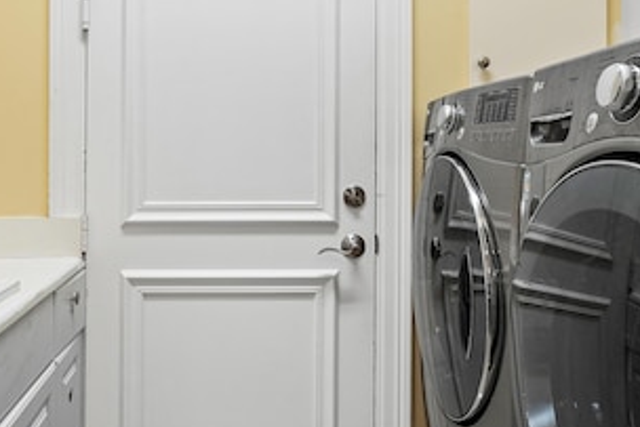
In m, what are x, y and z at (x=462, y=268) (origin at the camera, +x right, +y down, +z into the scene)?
(0.26, 0.10, 1.47)

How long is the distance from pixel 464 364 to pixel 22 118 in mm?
1299

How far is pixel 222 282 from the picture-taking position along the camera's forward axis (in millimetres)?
2081

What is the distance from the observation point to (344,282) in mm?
2119

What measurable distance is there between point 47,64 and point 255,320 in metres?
0.90

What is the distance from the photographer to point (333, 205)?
2094 millimetres

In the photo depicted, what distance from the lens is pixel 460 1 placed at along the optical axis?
6.77 feet

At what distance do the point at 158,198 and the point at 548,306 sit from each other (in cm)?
124

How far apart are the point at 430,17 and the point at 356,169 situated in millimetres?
457

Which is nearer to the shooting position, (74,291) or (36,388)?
(36,388)

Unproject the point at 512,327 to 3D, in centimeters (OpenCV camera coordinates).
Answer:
(28, 17, 120)

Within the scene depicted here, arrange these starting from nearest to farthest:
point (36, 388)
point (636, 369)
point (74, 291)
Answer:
point (636, 369), point (36, 388), point (74, 291)

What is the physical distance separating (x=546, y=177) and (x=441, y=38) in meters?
1.06

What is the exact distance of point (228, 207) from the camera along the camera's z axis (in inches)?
81.3

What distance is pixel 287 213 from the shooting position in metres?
2.08

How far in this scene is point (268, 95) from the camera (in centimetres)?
205

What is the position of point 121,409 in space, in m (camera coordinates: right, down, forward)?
(-0.54, 0.53, 2.08)

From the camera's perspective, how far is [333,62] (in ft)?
6.72

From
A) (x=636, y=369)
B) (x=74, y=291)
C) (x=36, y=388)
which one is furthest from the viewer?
(x=74, y=291)

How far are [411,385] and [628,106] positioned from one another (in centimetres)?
141

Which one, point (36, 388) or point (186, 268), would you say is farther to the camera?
point (186, 268)

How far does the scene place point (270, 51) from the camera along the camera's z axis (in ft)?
6.66
